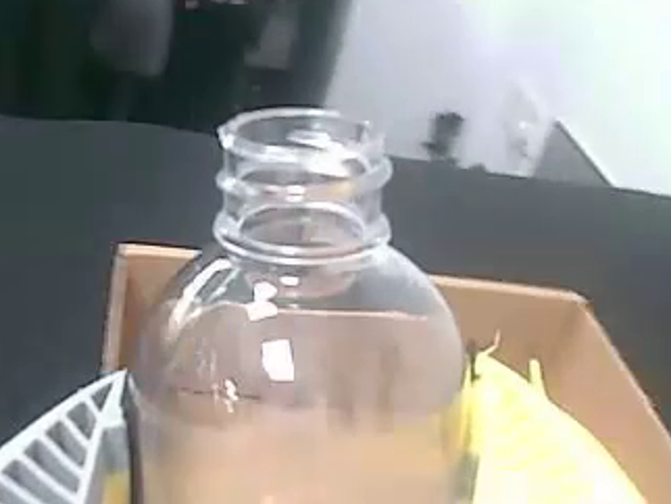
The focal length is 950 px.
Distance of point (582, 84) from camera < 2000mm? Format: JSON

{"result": true}

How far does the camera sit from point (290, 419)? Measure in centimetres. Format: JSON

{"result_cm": 10.5}

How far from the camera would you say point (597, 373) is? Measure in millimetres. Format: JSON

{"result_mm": 305}

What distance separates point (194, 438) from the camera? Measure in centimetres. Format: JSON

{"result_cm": 10.7}

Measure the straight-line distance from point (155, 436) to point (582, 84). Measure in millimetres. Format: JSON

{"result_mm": 1328}

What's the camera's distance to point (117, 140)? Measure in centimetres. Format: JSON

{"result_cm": 45.7}

